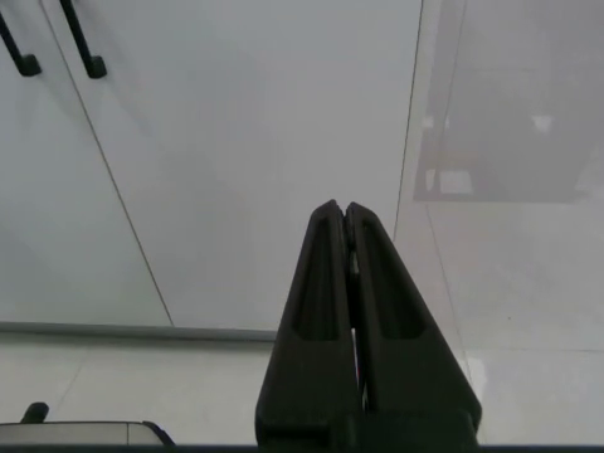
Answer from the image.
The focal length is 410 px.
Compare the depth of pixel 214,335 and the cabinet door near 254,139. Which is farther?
pixel 214,335
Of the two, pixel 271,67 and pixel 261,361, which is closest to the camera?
pixel 271,67
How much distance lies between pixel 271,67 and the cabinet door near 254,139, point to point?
8.6 centimetres
